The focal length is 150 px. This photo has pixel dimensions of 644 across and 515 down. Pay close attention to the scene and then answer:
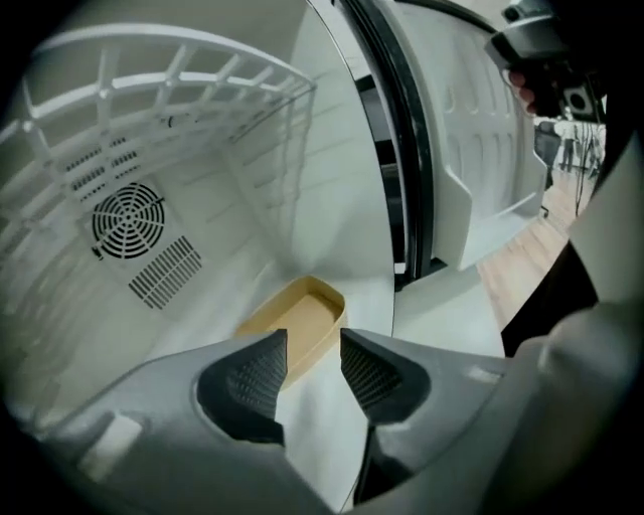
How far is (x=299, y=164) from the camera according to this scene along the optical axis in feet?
0.601

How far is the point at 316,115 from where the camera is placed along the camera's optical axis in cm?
13.7

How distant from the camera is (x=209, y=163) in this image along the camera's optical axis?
176 millimetres

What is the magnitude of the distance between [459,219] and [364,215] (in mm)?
124

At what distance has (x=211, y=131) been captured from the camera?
0.163m

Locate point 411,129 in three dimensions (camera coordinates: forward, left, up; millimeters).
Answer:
(118, -95, 133)

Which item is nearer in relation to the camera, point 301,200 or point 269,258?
point 301,200

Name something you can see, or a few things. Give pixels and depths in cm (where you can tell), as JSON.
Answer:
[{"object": "round vent", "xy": [127, 219]}, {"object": "container", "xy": [297, 319], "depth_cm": 23.1}, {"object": "white wire shelf", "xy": [170, 69]}]

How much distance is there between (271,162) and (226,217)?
107mm

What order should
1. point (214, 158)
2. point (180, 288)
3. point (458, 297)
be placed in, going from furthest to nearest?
point (458, 297)
point (214, 158)
point (180, 288)

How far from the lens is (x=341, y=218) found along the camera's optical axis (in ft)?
0.714

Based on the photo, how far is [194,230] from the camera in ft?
0.544

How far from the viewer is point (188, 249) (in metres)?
0.159

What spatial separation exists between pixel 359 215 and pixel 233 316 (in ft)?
0.804

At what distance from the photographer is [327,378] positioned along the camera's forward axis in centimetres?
15.9

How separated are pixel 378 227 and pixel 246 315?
253 mm

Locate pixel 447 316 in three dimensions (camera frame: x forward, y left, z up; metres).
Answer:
(0.205, -0.216, -0.104)

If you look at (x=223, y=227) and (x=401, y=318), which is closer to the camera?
(x=223, y=227)
